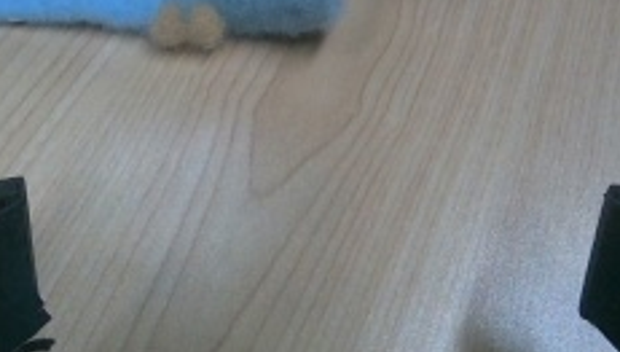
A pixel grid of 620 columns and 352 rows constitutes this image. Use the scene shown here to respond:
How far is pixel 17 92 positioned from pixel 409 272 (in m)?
0.10

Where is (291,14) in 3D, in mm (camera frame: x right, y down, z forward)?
(-5, -39, 141)

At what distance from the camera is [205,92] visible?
0.14m

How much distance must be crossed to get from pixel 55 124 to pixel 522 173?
10.7cm

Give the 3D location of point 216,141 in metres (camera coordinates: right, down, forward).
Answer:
(-0.022, -0.008, 0.133)

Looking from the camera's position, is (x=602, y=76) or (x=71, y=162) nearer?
(x=71, y=162)

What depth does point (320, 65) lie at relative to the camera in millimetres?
147

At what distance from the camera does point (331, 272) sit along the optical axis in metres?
0.12

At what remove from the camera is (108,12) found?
0.14m

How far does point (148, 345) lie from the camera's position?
0.349 ft

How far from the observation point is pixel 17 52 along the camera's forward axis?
145 mm

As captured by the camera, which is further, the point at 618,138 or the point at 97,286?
the point at 618,138

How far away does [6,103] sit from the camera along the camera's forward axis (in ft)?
0.45

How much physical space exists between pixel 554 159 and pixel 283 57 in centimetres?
6.8

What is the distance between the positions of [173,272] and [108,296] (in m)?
0.01

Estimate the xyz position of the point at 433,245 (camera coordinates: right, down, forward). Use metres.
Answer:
(0.025, 0.014, 0.121)

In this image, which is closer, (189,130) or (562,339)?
(562,339)

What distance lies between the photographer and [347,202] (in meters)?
0.13

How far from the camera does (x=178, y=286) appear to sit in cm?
11.3

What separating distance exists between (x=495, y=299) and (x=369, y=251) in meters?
0.03

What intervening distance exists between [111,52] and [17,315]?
0.09 meters
